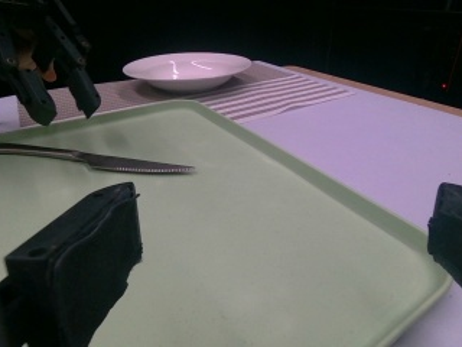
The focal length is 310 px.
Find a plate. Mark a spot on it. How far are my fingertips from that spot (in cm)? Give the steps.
Where the fingertips would meet: pixel (281, 197), depth ≈ 11.2 cm
Plate: pixel (186, 68), depth ≈ 58.2 cm
Forward = object depth − fingertip depth = 58.2 − 11.2 = 47.0 cm
Right of the fingertips ≈ -13.7 cm
Down from the fingertips ≈ -20.5 cm
Straight-line distance = √(forward² + right² + down²) = √(47.0² + (-13.7)² + (-20.5)²) = 53.1 cm
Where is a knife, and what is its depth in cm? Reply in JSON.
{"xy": [120, 165], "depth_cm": 28.1}
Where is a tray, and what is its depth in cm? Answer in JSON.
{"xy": [254, 253], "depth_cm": 19.6}
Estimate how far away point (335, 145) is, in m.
0.336
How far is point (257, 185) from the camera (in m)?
0.261
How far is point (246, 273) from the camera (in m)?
0.182
